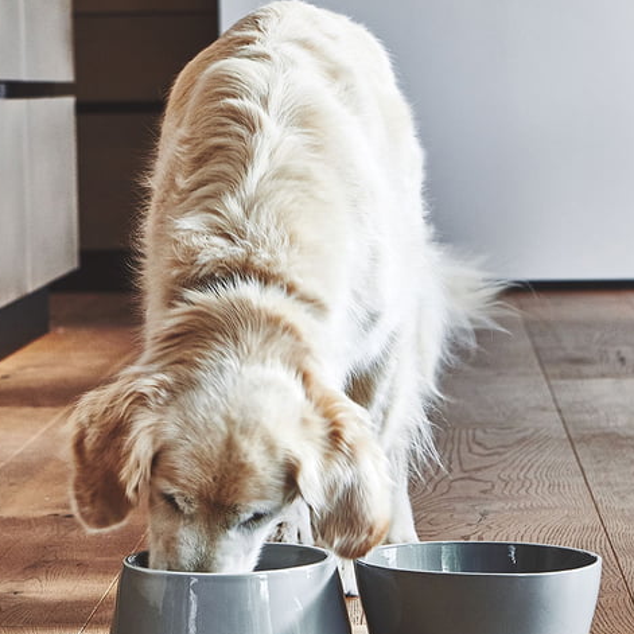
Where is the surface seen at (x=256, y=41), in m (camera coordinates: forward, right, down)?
(1.96, -0.08, -0.37)

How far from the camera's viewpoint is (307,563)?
161 cm

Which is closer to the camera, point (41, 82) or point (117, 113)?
point (41, 82)

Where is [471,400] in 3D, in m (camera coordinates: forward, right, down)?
(3.12, 0.33, 0.18)

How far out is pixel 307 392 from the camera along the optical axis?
142 centimetres

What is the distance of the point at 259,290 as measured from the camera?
149 cm

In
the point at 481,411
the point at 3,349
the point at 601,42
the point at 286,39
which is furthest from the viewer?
the point at 601,42

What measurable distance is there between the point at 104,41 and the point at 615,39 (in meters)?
1.75

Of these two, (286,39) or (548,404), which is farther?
(548,404)

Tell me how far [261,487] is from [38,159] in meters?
2.60

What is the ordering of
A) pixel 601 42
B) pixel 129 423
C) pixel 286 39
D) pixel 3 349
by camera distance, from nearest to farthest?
pixel 129 423 < pixel 286 39 < pixel 3 349 < pixel 601 42

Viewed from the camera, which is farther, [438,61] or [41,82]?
[438,61]

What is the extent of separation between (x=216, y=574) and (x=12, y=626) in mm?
414

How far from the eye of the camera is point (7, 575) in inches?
75.1

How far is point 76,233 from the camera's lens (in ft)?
13.9

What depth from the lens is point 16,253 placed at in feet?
11.8

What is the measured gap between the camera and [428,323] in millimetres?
2377

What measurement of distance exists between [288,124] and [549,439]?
1.18m

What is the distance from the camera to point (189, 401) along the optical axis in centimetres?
138

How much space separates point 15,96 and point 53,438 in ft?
4.20

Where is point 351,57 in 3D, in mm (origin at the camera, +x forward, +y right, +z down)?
(2080, 50, -372)

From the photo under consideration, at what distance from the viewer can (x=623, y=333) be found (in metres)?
4.03

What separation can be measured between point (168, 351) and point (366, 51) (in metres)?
0.92
